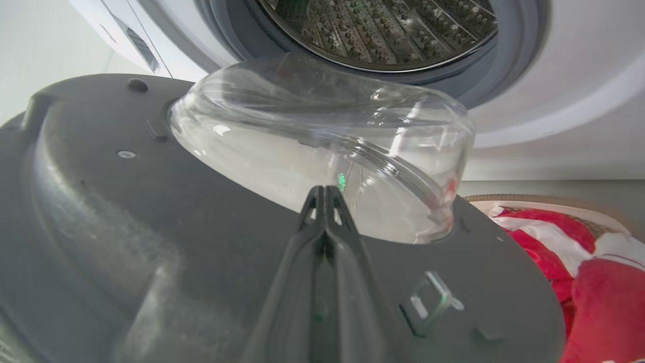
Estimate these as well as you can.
Operator: Estimate the distance between the camera and the surface at (492, 93).
Robot: I'd estimate 11 in.
Operator: Estimate the distance between the camera and the surface at (578, 204).
Robot: I'd estimate 12 in.
Operator: Estimate the distance between the camera and the surface at (518, 173).
Robot: I'd estimate 17 in.
Operator: Estimate the distance between the camera and the surface at (599, 121).
Robot: I'd estimate 9 in.
Operator: Estimate the distance between the camera and the surface at (502, 75).
Robot: I'd estimate 9 in.
Operator: Estimate the distance between the camera and the surface at (501, 58).
Robot: I'd estimate 9 in.
Operator: What distance separates the surface at (534, 224) from the camera?
Robot: Close to 15 in.
